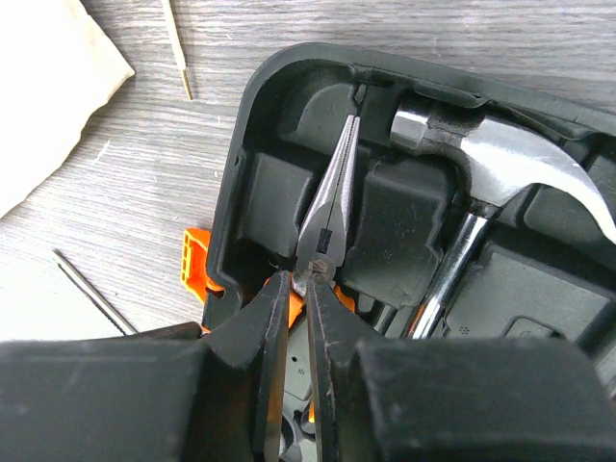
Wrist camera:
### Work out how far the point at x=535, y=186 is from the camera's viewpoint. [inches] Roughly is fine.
5 inches

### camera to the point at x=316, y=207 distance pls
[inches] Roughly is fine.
6 inches

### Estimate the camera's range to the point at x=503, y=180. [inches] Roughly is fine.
5 inches

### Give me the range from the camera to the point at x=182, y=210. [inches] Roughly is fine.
8 inches

